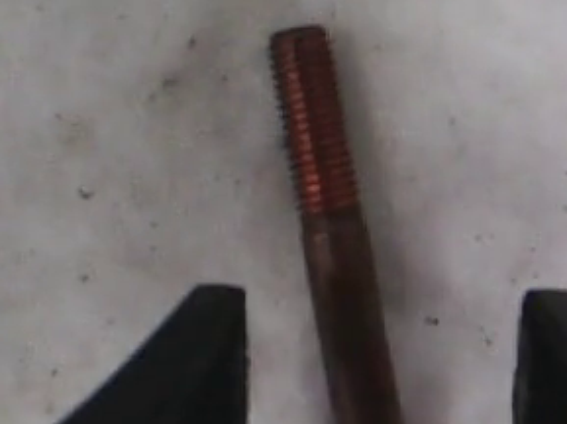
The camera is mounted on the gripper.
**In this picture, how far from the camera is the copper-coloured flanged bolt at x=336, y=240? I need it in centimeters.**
13.8

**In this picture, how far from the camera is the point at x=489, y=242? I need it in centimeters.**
14.7

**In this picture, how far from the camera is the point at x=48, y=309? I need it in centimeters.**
14.9

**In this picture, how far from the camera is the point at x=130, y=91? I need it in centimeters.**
14.5

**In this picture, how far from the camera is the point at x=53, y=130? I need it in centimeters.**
14.5

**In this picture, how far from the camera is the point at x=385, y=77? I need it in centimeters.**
14.4

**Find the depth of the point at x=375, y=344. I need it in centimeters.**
14.0

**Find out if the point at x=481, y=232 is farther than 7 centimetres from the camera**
Yes

